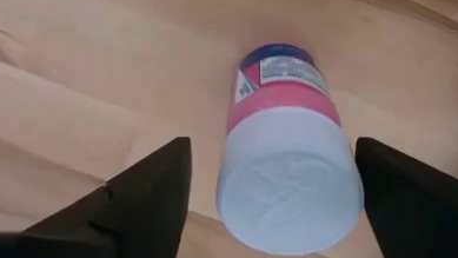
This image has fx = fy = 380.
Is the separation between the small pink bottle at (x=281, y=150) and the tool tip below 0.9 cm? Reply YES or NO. NO
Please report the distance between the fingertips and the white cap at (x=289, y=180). 0.018 m
